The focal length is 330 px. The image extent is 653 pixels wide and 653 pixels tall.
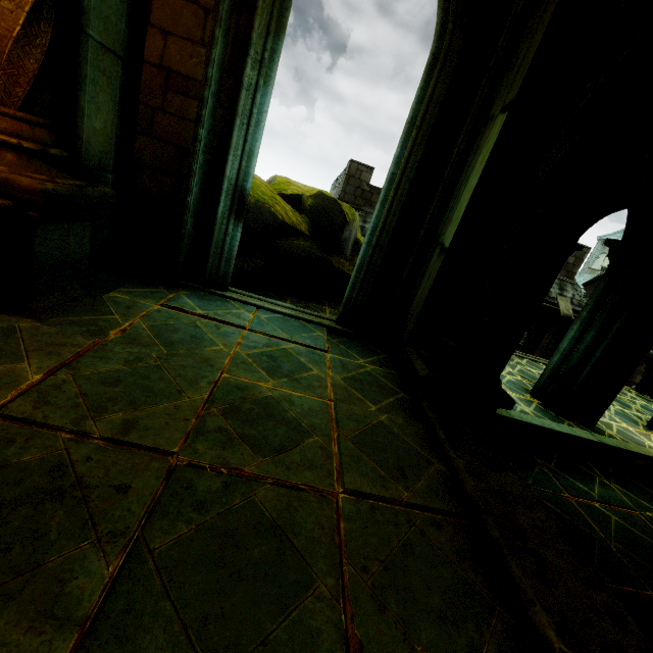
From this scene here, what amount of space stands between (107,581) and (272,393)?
178 centimetres

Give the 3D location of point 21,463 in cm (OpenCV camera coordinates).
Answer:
(-163, 74, 175)

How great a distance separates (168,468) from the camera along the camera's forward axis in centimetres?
200

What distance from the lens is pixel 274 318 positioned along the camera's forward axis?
4.73m

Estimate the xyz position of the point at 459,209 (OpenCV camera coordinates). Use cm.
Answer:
(161, -141, 395)

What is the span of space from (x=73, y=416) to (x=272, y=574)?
5.13 ft

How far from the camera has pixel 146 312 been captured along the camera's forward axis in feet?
12.3

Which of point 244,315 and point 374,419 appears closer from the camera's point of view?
point 374,419

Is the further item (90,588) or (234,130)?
(234,130)

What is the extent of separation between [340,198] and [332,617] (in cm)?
1761

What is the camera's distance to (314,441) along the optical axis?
2646mm

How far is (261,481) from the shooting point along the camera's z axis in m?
2.15

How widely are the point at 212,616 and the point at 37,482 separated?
113 centimetres

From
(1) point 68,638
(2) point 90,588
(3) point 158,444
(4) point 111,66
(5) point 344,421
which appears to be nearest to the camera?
(1) point 68,638

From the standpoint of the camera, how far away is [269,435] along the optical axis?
2547 millimetres

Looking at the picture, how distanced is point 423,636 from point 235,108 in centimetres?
517

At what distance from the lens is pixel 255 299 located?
203 inches

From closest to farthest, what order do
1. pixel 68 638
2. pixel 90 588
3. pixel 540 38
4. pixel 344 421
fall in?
pixel 68 638
pixel 90 588
pixel 344 421
pixel 540 38

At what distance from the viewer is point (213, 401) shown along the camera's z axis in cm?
270

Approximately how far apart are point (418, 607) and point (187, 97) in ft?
17.1

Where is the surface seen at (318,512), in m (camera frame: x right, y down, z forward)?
(-0.05, 1.19, 2.08)

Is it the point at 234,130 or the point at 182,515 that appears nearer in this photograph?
the point at 182,515

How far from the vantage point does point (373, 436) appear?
114 inches
